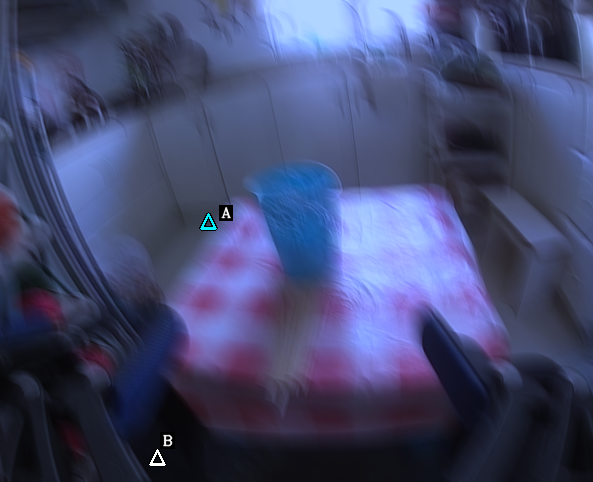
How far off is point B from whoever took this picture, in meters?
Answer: Relative to the camera, point B sits at a depth of 0.262m.
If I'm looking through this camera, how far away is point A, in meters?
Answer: Point A sits 1.671m from the camera.
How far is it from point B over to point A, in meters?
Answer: Point A lies at a distance from point B of about 1.507m.
